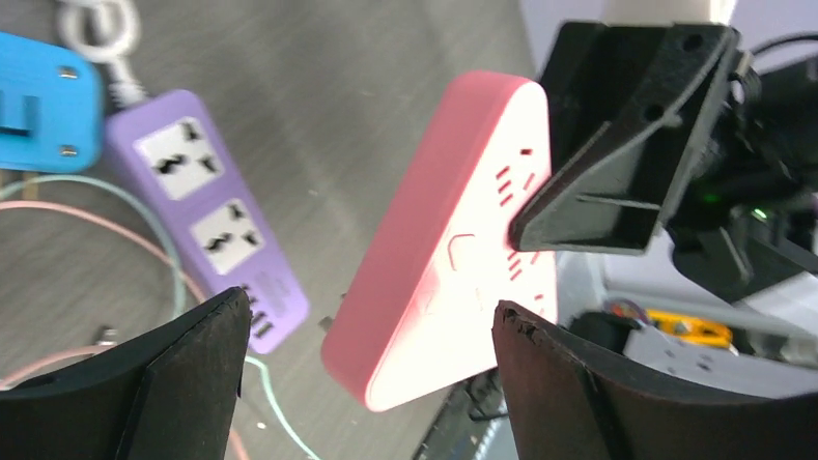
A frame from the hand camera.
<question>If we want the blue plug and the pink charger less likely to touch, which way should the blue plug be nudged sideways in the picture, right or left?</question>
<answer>left</answer>
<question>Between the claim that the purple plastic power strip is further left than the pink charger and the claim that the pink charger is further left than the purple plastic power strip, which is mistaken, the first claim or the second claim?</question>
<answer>the second claim</answer>
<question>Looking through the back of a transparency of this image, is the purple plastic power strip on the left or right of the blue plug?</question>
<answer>left</answer>
